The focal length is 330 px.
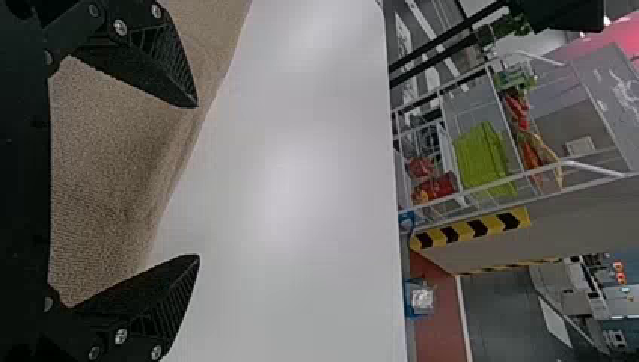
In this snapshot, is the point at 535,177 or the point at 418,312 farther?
the point at 418,312

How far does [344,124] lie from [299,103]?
0.358 ft

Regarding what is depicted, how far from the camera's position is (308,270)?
1.219 feet

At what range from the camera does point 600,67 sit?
1.610 meters

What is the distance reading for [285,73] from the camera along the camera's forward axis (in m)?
0.467

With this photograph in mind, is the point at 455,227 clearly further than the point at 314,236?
Yes

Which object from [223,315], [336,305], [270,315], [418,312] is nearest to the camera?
[223,315]

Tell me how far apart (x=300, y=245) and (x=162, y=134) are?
0.613 ft

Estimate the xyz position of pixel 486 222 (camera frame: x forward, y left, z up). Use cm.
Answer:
(210.6, -104.5, -27.7)

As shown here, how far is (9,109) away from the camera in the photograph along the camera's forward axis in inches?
3.43

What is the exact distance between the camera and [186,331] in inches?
9.83

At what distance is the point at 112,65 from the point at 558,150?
242.8cm

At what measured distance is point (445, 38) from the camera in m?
2.072

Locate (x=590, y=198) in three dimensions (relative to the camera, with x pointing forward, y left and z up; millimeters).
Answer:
(1806, -1481, -104)

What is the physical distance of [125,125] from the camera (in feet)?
0.833

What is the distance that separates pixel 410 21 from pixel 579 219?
159.80 inches

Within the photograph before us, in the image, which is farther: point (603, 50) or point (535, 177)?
point (603, 50)

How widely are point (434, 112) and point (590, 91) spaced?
130.3 cm

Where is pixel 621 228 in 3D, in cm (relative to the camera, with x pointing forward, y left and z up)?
(197.4, -180.9, -29.8)

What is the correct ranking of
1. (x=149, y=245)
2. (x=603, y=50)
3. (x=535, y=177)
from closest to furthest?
(x=149, y=245) → (x=535, y=177) → (x=603, y=50)

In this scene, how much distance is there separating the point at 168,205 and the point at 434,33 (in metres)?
6.918

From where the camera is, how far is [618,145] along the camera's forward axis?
1.414 metres

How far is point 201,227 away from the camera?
0.288 m
